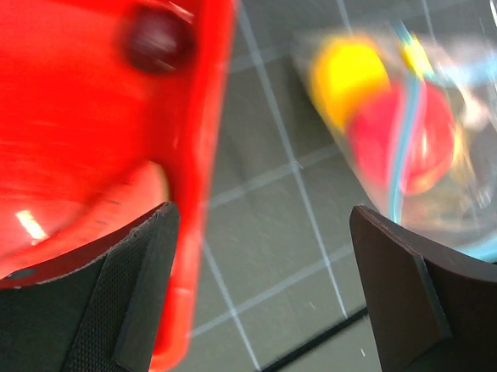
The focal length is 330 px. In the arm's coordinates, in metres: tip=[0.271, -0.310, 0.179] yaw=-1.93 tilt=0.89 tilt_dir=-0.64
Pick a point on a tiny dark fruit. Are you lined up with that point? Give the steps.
Tiny dark fruit: pixel (159, 41)
Spot straight below the gripper: (208, 184)
Error right in the image ~ -0.042 m
Error up in the image ~ 0.109 m
Image right, in the arm's axes = (cos(yaw), sin(yaw)) = (cos(-1.93), sin(-1.93)) = (-0.352, -0.936)
Image up, in the arm's axes = (-sin(yaw), cos(yaw)) = (0.936, -0.352)
Move = error right * image right + error up * image up = -0.042 * (-0.352, -0.936) + 0.109 * (0.936, -0.352) = (0.117, 0.001) m
Target = tip + move = (0.271, -0.310) + (0.117, 0.001) = (0.388, -0.309) m
Distance to move = sqrt(0.117**2 + 0.001**2) = 0.117 m
Lined up (within 0.02 m)? 0.117 >= 0.02, so no
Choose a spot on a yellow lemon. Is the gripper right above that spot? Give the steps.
Yellow lemon: pixel (348, 71)
Spot straight below the gripper: (208, 184)
Error right in the image ~ 0.102 m
Error up in the image ~ 0.094 m
Image right, in the arm's axes = (cos(yaw), sin(yaw)) = (cos(-1.93), sin(-1.93)) = (-0.352, -0.936)
Image up, in the arm's axes = (-sin(yaw), cos(yaw)) = (0.936, -0.352)
Move = error right * image right + error up * image up = 0.102 * (-0.352, -0.936) + 0.094 * (0.936, -0.352) = (0.052, -0.129) m
Target = tip + move = (0.271, -0.310) + (0.052, -0.129) = (0.323, -0.439) m
Distance to move = sqrt(0.052**2 + (-0.129)**2) = 0.139 m
Lined up (within 0.02 m)? 0.139 >= 0.02, so no
